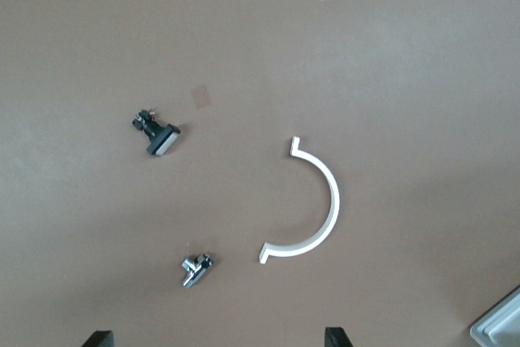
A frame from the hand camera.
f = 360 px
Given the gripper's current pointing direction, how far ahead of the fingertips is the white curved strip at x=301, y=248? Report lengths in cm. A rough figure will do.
The white curved strip at x=301, y=248: 38 centimetres.
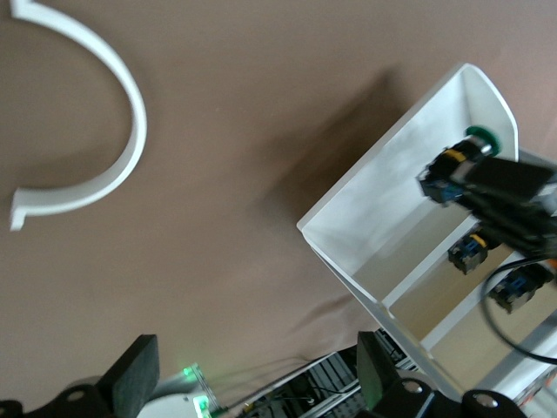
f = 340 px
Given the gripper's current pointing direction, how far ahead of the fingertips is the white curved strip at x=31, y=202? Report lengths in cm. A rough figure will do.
The white curved strip at x=31, y=202: 13 centimetres.
